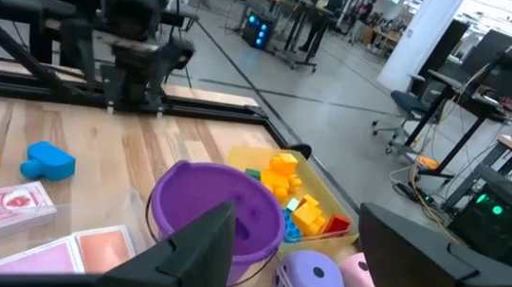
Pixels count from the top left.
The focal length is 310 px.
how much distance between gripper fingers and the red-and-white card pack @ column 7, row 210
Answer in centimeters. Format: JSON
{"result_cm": 45}
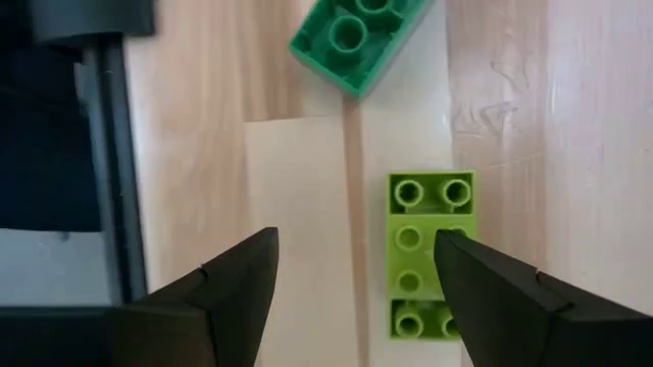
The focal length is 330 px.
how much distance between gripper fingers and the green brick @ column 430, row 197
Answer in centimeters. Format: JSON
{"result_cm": 3}
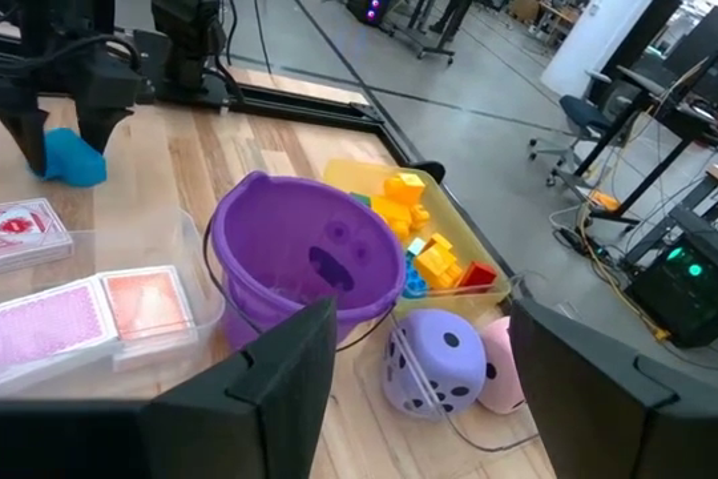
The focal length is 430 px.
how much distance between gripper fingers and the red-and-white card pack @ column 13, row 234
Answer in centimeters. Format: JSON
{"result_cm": 43}
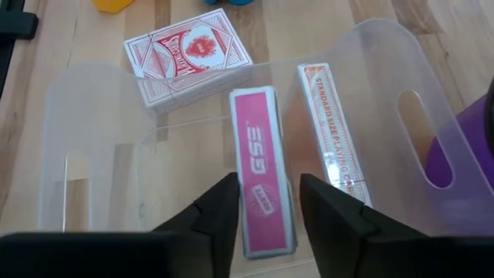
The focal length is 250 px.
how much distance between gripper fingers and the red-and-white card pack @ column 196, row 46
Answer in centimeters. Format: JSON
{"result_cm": 15}
